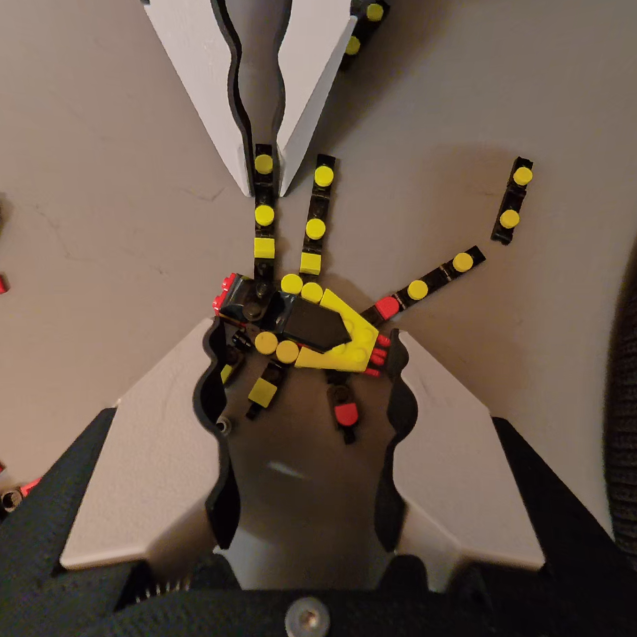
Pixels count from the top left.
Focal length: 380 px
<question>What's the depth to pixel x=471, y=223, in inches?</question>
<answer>7.2</answer>
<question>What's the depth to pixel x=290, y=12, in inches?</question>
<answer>5.0</answer>
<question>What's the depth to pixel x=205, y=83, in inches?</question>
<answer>5.4</answer>
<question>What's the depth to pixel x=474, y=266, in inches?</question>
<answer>6.7</answer>
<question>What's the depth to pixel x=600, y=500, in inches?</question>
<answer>5.8</answer>
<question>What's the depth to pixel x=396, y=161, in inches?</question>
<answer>7.4</answer>
